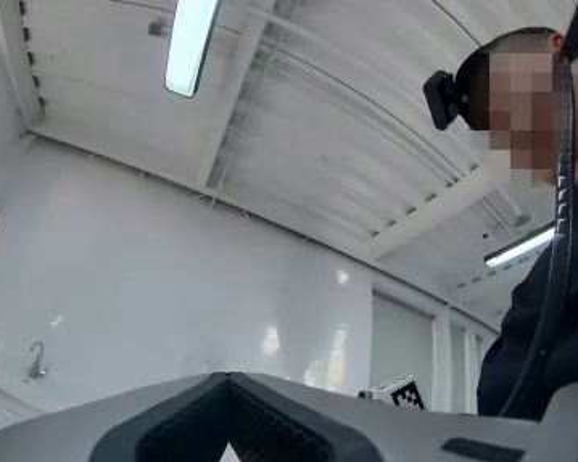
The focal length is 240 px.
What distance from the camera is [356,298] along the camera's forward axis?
2.647 metres

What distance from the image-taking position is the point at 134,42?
125.3 cm

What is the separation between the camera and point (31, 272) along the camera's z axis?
1.156m

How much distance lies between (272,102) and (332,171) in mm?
772

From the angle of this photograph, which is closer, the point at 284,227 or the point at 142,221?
the point at 142,221

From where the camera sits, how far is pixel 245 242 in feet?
7.450

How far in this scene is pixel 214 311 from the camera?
1800 millimetres

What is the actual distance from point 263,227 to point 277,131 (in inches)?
38.58

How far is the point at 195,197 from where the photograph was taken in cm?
224.1

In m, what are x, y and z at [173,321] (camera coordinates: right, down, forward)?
(-0.850, 0.680, 1.595)

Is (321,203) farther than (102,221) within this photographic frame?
Yes

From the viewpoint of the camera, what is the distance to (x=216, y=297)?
73.57 inches

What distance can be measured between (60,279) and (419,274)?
3963 millimetres

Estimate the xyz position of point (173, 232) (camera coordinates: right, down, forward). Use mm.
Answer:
(-995, 1, 1943)

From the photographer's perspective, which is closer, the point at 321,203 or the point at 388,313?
the point at 321,203

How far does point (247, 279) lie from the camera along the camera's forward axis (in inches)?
82.33

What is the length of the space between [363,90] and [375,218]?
4.307 ft

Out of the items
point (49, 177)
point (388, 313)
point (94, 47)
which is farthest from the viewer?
point (388, 313)

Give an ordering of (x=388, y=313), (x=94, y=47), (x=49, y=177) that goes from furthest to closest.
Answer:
(x=388, y=313) > (x=49, y=177) > (x=94, y=47)

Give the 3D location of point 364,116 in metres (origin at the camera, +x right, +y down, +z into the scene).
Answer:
(0.554, -0.804, 1.701)

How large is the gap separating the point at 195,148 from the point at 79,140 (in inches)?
45.64

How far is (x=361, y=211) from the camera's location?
248.8 centimetres

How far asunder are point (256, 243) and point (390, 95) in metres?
1.627
